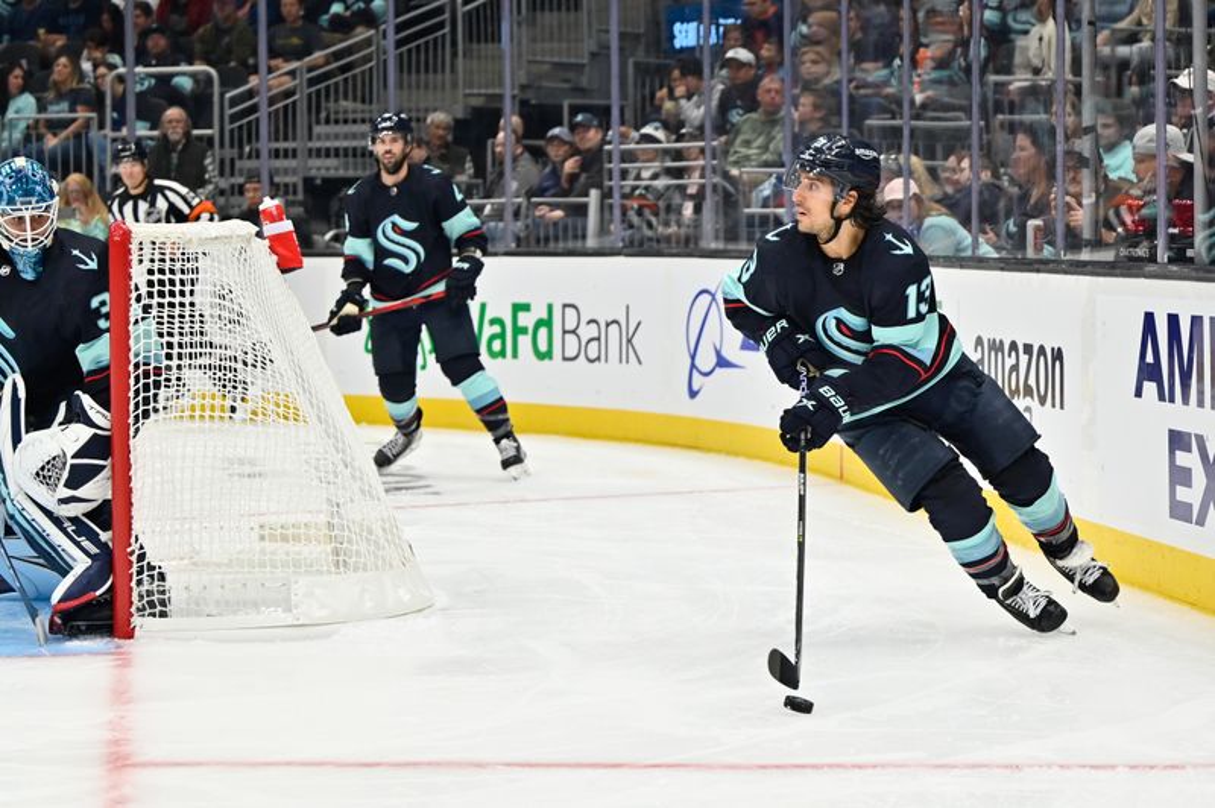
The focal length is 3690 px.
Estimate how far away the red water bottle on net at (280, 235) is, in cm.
897.9
